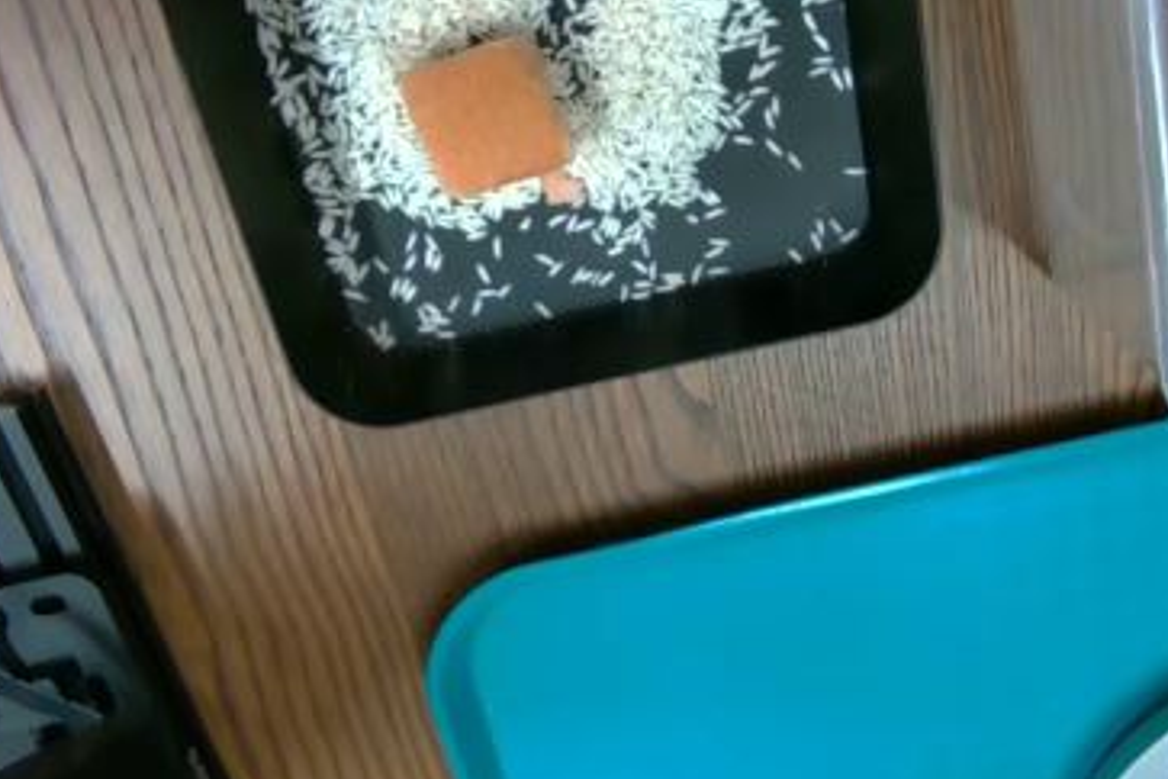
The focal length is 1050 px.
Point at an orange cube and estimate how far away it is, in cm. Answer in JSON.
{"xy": [484, 107], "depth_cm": 28.1}
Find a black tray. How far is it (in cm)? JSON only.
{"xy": [419, 381], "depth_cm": 32.5}
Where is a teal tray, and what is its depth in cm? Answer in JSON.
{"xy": [789, 703], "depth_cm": 39.3}
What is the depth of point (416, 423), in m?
0.341
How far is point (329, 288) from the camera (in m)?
0.317
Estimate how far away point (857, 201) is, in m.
0.325
